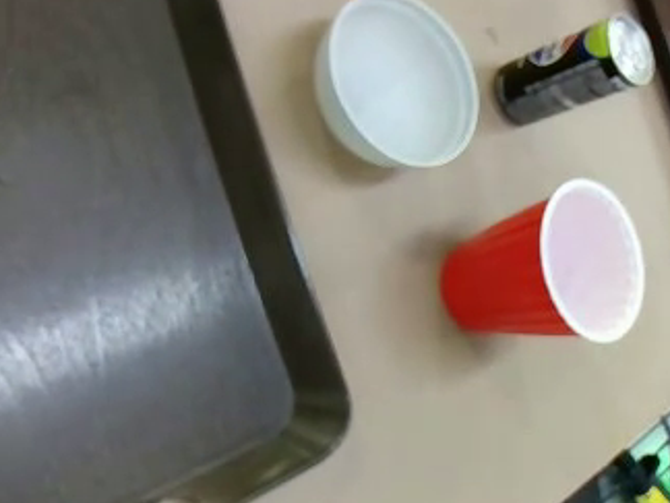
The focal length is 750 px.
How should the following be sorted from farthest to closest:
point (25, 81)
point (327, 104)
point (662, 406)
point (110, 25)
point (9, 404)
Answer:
point (662, 406), point (327, 104), point (110, 25), point (25, 81), point (9, 404)

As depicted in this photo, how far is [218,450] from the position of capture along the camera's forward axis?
382mm

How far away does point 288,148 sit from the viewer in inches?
17.50

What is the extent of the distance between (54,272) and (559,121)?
42.1cm

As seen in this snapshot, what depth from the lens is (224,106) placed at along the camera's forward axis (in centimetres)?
40.7

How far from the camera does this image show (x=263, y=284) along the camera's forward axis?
412 millimetres

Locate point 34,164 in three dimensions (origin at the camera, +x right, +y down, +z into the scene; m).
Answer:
(-0.151, -0.043, 0.354)

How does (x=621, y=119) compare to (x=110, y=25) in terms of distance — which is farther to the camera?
(x=621, y=119)

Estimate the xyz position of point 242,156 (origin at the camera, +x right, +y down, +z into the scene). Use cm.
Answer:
(-5.1, -5.2, 40.6)

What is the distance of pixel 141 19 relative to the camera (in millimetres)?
399

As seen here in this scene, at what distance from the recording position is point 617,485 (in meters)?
0.77

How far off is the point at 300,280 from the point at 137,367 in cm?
9.8

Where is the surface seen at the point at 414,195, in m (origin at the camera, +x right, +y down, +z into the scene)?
(0.052, -0.037, 0.492)

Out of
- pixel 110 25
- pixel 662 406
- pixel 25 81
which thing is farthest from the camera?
pixel 662 406

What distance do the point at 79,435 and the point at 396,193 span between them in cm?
25.0

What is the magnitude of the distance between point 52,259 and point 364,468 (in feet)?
0.70

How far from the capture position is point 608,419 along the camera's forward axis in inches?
22.30

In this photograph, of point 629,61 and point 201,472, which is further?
point 629,61

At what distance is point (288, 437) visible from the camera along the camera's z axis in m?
0.40

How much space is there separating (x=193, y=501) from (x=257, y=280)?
0.408ft

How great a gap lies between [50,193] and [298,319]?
147mm

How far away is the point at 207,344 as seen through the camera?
39.1 cm

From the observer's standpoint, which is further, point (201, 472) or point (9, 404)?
point (201, 472)
